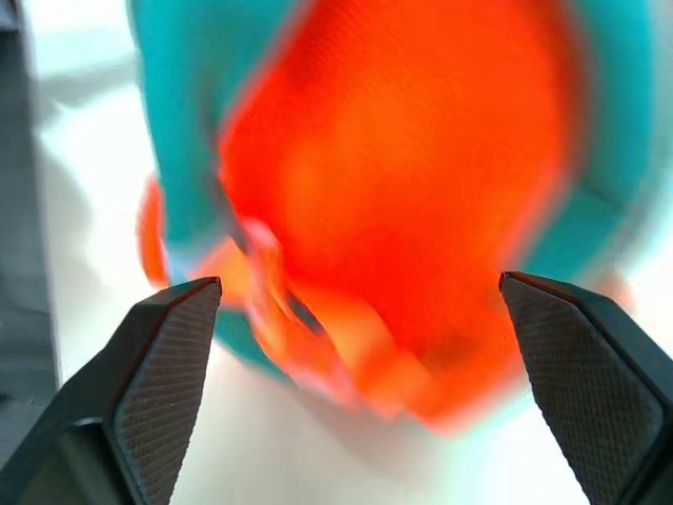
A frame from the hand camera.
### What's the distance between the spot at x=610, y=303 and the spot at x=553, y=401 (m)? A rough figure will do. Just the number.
0.02

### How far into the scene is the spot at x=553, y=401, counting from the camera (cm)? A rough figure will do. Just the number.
8

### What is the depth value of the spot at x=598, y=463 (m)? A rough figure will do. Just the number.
0.07

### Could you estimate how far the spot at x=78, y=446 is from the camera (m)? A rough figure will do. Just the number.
0.05

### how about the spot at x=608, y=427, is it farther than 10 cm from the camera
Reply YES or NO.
NO

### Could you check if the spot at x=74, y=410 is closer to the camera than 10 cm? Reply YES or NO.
YES

